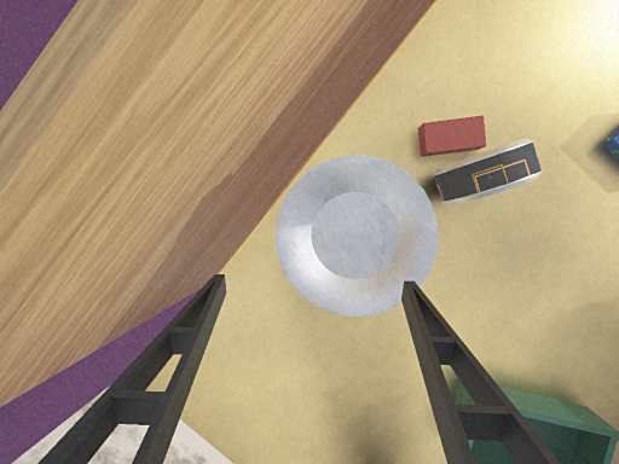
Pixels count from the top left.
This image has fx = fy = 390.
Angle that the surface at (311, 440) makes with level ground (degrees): 0
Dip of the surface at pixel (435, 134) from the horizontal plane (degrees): 0
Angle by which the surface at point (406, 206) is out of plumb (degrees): 62
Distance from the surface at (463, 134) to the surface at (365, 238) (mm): 137
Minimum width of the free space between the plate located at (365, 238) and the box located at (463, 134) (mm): 24
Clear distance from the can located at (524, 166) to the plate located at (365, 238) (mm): 11
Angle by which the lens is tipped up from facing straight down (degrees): 5
